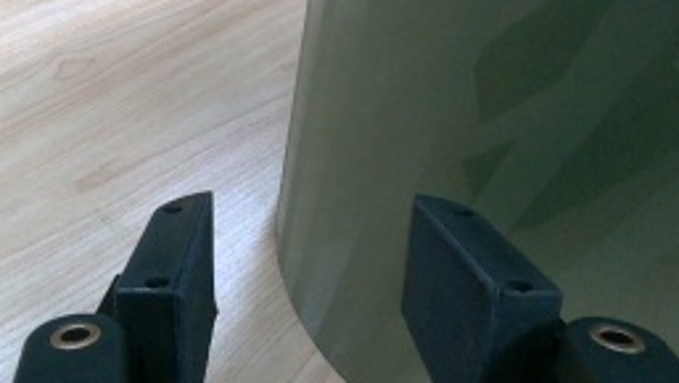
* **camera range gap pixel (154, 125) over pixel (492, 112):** 0.121 meters
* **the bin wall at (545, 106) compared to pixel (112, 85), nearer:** the bin wall at (545, 106)
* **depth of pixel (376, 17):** 0.118 meters
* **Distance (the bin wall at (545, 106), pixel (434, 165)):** 0.021 meters
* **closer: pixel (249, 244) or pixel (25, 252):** pixel (25, 252)
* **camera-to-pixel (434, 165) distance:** 0.104 meters
